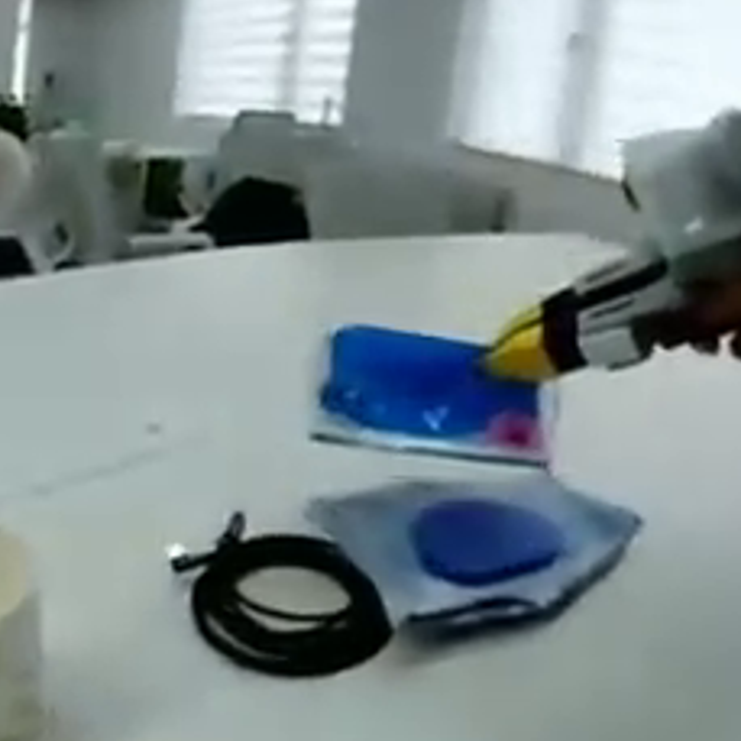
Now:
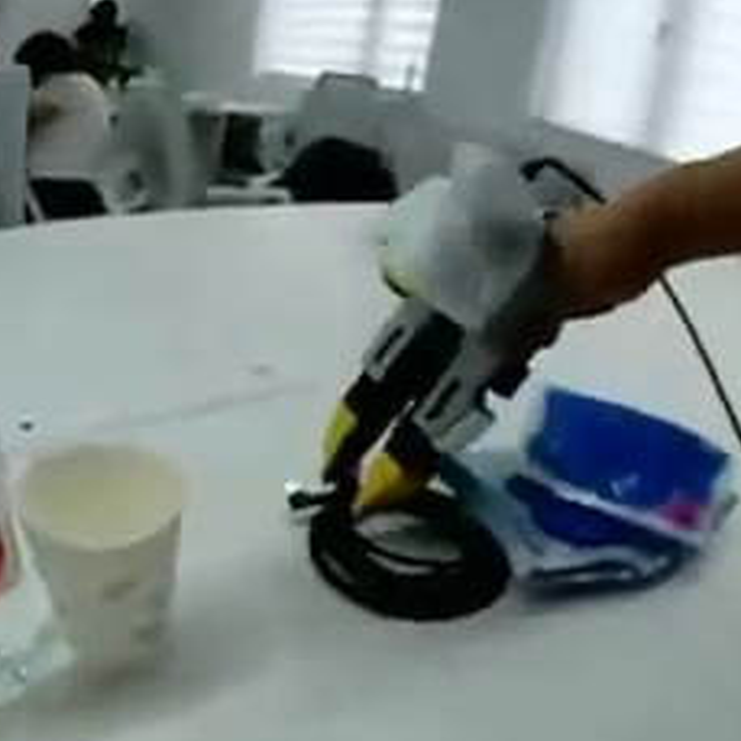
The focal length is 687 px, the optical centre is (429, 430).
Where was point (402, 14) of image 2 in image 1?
[318, 47]
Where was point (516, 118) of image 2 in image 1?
[433, 143]
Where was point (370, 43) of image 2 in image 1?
[288, 79]
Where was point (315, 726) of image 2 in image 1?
out of view
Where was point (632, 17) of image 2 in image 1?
[544, 33]
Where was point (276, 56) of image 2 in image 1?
[196, 98]
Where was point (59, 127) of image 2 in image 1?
out of view
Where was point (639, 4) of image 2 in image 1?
[550, 20]
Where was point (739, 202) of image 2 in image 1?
moved
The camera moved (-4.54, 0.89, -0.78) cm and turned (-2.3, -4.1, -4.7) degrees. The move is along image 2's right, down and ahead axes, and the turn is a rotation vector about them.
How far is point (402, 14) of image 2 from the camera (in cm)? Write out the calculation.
Match in image 1: (318, 47)
Lens distortion: too large to triangulate
Depth ≈ 287.1 cm
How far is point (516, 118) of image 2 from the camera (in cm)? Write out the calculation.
Match in image 1: (433, 143)
Lens distortion: too large to triangulate
Depth ≈ 257.8 cm
